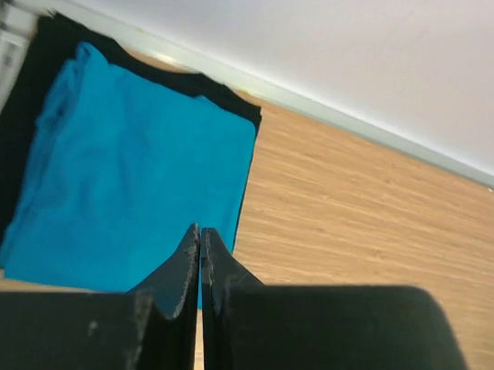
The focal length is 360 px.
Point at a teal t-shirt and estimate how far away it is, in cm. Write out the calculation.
Position in the image: (127, 176)
Endpoints: (30, 155), (238, 216)
Size in pixels = √((238 - 30)² + (216 - 155)²) = 217 px
Actual size ≈ 21.1 cm
Depth = focal length · actual size / size in pixels = 360 · 21.1 / 217 = 35.0 cm
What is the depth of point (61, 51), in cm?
33.7
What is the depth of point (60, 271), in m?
0.292
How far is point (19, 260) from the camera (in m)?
0.281
